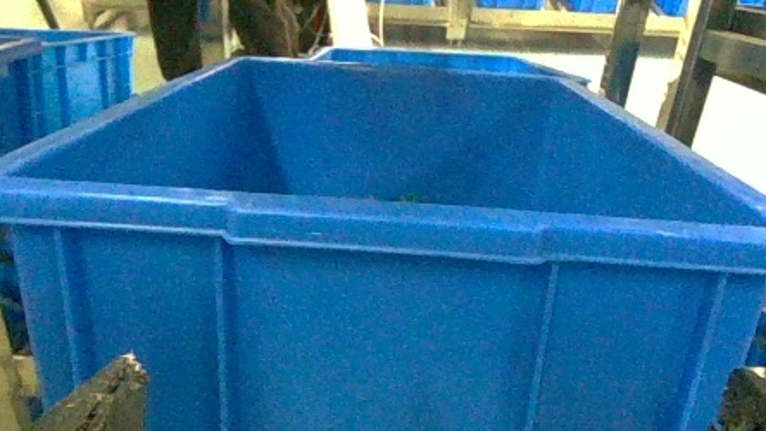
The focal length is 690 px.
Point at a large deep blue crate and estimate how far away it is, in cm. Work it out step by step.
Position in the image: (418, 269)
Edge pixels: (20, 267), (754, 323)
Span in pixels = √((754 - 20)² + (323 - 267)²) = 736 px
Real span ≈ 31.4 cm
Depth = focal length · real span / span in pixels = 690 · 31.4 / 736 = 29.4 cm
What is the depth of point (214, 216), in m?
0.270
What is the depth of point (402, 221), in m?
0.261
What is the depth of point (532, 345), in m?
0.292
